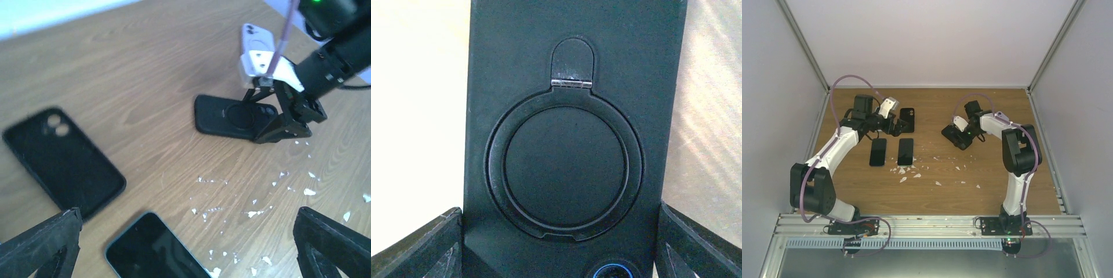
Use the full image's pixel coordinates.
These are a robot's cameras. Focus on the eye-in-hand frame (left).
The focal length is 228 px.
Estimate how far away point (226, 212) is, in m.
0.306
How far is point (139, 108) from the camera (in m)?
0.348
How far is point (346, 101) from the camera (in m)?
0.510
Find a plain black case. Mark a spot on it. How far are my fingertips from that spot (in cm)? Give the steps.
Where the fingertips would meet: at (186, 222), depth: about 9.5 cm
Plain black case: at (63, 162), depth: about 27.5 cm
Forward = object depth - fingertip depth = 27.5 - 9.5 = 18.0 cm
Right of the fingertips: about -14.8 cm
Down from the fingertips: about -0.9 cm
Straight-line distance = sqrt(forward^2 + right^2 + down^2) = sqrt(18.0^2 + (-14.8)^2 + (-0.9)^2) = 23.3 cm
